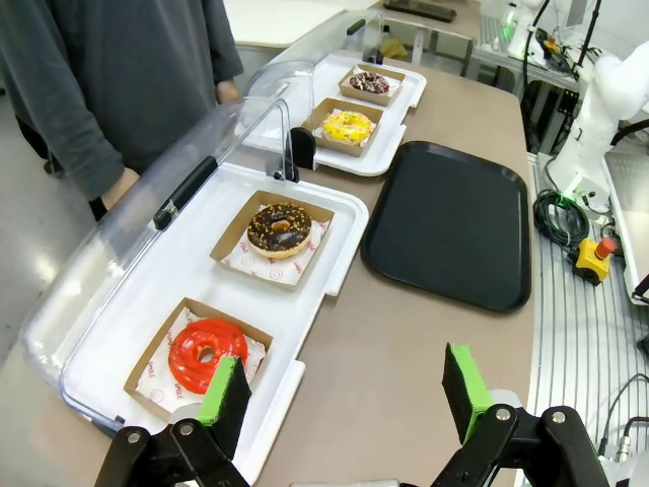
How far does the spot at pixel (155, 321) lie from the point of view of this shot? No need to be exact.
~45 cm
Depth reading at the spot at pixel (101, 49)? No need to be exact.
~45 cm
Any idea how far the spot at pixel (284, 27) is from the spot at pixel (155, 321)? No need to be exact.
~111 cm
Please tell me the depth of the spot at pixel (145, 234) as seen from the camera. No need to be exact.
~31 cm
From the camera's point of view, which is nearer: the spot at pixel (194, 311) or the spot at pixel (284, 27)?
the spot at pixel (194, 311)
